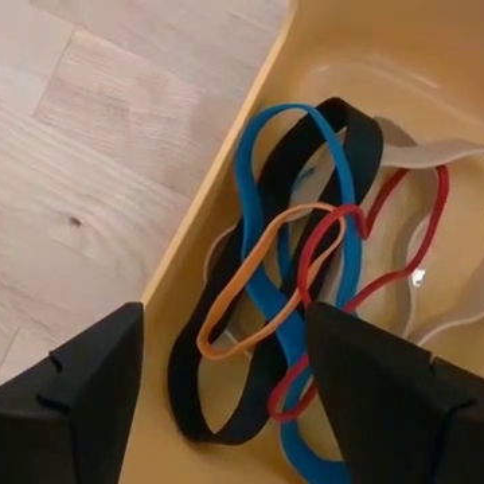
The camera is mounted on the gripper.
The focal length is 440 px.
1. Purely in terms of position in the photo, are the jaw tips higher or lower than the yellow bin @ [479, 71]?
lower
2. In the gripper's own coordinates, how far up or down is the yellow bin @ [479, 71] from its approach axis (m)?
0.059 m up
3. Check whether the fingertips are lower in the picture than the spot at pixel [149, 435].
no
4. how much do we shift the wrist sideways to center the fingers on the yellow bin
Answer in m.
0.101 m right
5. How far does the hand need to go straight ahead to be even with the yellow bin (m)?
0.079 m
